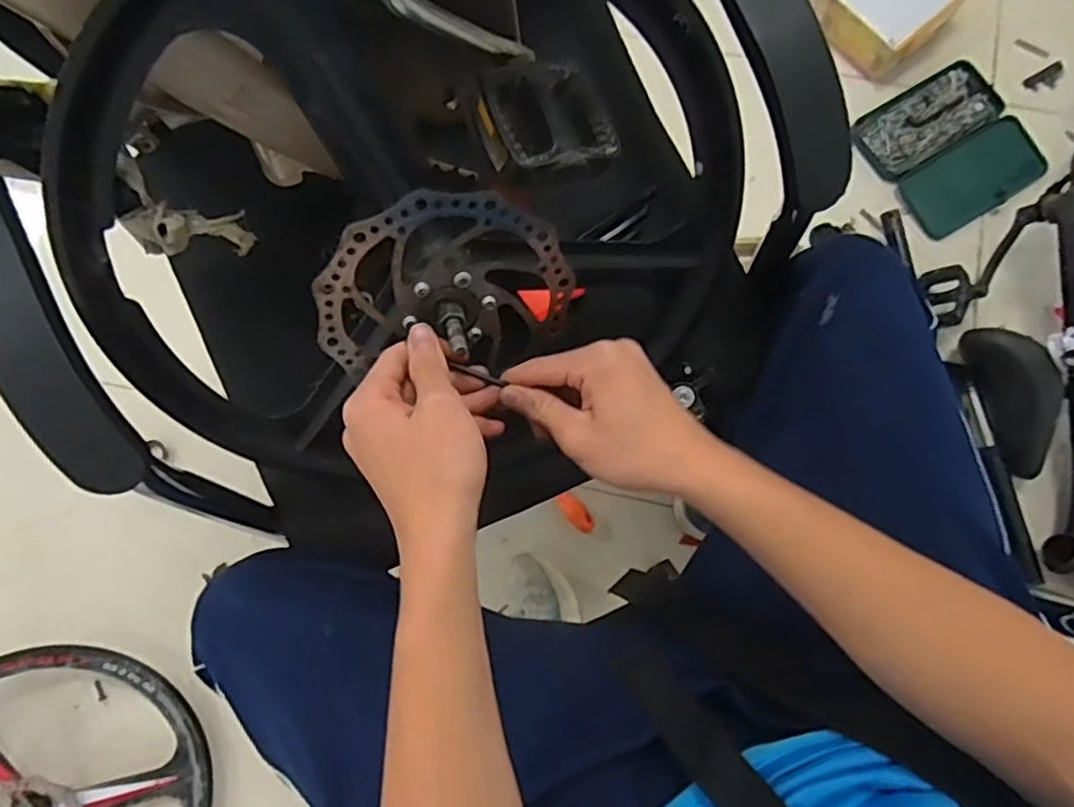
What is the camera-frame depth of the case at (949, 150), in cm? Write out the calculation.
Edges: (906, 90), (991, 210)
True size across the line of sight ≈ 24.5 cm
Size in pixels = √((991 - 906)² + (210 - 90)²) = 147 px
Focal length ≈ 660 px
Depth = focal length × true size / size in pixels = 660 × 24.5 / 147 = 110.0 cm
